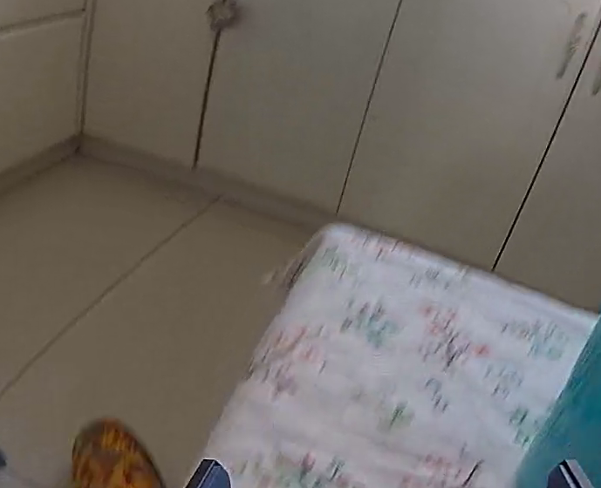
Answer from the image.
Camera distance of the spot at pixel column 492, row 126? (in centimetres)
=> 101.0 cm
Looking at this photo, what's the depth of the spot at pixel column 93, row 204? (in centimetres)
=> 122.1 cm
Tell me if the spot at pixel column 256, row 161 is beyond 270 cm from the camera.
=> No
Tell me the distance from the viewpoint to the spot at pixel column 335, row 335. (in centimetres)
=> 31.0 cm
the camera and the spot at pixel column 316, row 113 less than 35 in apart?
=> No
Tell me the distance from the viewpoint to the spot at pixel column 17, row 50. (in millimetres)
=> 1026 mm
